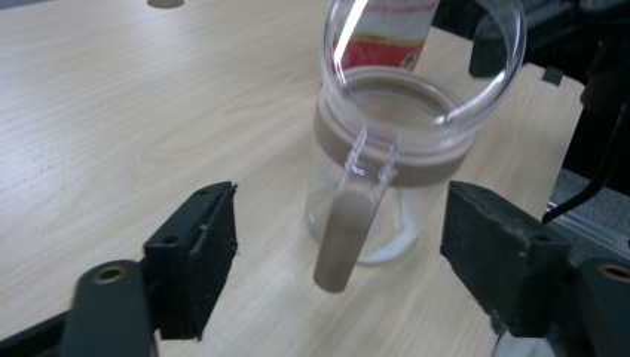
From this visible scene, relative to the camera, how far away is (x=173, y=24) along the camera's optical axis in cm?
40.7

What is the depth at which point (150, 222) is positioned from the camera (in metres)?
0.211

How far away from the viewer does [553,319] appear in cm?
6.8

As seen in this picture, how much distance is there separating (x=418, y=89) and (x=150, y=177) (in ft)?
0.632

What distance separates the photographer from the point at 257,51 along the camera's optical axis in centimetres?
38.2

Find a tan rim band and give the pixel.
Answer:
(394,159)

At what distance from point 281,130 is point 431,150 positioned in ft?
0.558

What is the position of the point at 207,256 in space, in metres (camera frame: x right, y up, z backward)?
(-0.026, -0.018, -0.077)

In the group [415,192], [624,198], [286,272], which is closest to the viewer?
[415,192]

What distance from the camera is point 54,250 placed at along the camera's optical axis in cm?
19.0

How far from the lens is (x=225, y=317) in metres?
0.176

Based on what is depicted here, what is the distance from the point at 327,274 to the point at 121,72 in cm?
30.3

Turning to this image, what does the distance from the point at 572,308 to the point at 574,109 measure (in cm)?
41.0

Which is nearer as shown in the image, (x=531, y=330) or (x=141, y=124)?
(x=531, y=330)

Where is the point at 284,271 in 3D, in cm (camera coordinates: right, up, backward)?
(-1.9, -5.7, -19.8)

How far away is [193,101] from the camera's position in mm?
302

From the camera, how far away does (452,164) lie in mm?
144

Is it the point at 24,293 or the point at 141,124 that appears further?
the point at 141,124
